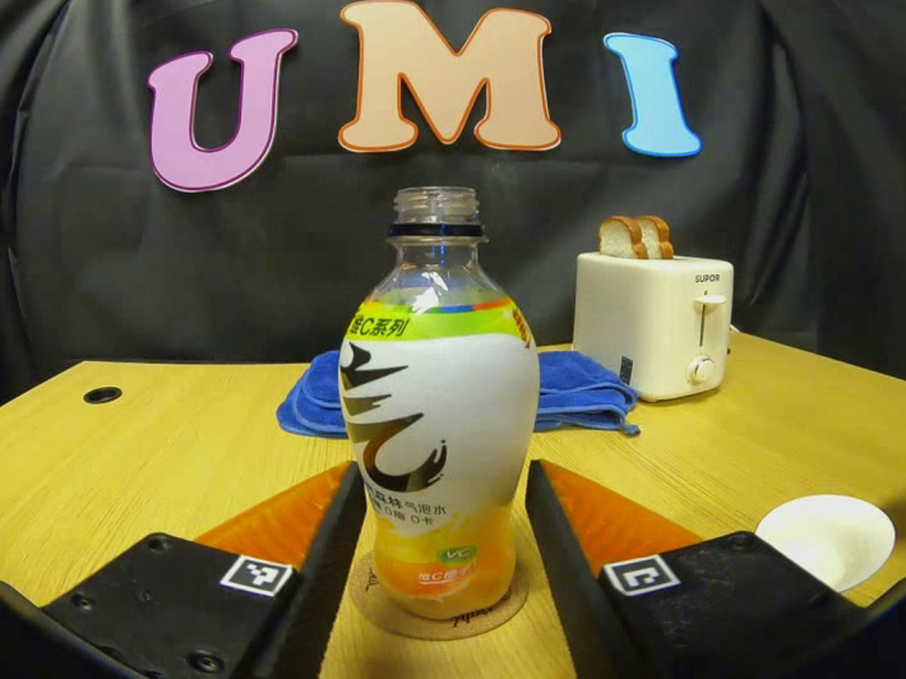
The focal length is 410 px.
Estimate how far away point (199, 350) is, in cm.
53.0
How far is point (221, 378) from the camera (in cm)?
46.0
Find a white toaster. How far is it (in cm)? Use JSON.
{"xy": [650, 304], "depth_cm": 35.1}
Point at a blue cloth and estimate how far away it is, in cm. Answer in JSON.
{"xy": [587, 400], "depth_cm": 34.1}
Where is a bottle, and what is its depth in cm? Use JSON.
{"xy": [440, 361], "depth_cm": 10.4}
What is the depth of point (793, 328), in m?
0.622
